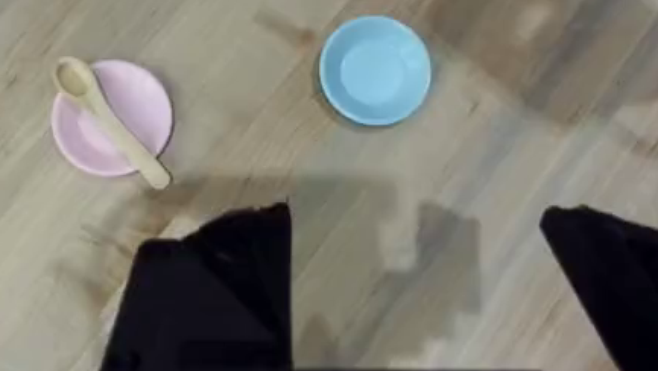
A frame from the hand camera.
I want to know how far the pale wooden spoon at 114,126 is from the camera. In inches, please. Its depth is about 14.2 in.
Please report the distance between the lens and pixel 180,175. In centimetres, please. I'd estimate 37.6 cm.
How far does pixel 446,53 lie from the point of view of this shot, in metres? Pixel 446,53 sits about 0.411 m away.
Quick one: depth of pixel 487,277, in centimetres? Looks like 39.8 cm.
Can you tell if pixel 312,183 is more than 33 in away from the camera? No.
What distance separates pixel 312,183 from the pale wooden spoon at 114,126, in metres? approx 0.139 m
